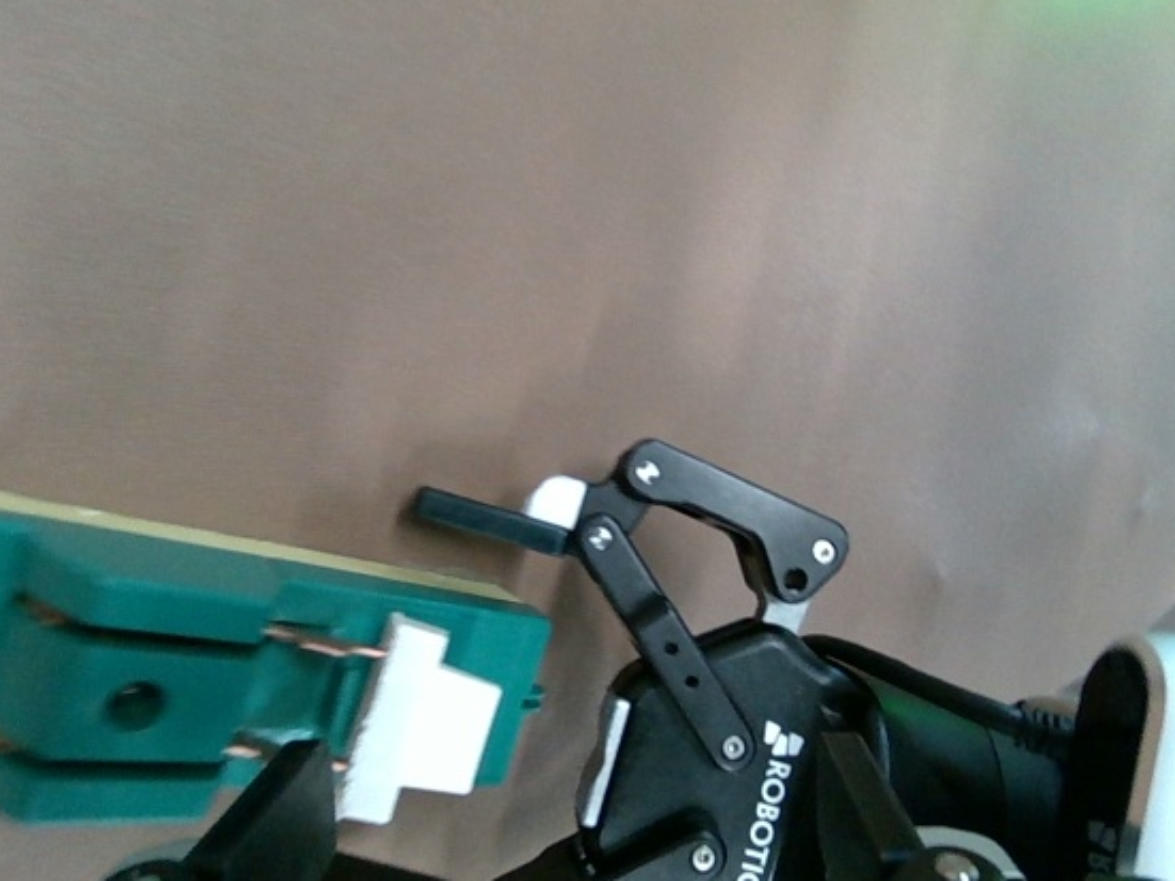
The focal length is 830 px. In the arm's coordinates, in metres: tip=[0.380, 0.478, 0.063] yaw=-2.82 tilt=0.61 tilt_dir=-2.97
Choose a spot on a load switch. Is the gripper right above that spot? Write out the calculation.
Load switch: at (161, 658)
Where the gripper would land: (487, 674)
Error right in the image ≈ -0.068 m
Error up in the image ≈ 0.031 m
Image right, in the arm's axes = (cos(yaw), sin(yaw)) = (cos(-2.82), sin(-2.82)) = (-0.949, -0.316)
Image up, in the arm's axes = (-sin(yaw), cos(yaw)) = (0.316, -0.949)
Move = error right * image right + error up * image up = -0.068 * (-0.949, -0.316) + 0.031 * (0.316, -0.949) = (0.074, -0.008) m
Target = tip + move = (0.380, 0.478) + (0.074, -0.008) = (0.454, 0.470) m
Length of the move = sqrt(0.074^2 + (-0.008)^2) = 0.074 m
Lined up (within 0.02 m)? 0.074 >= 0.02, so no
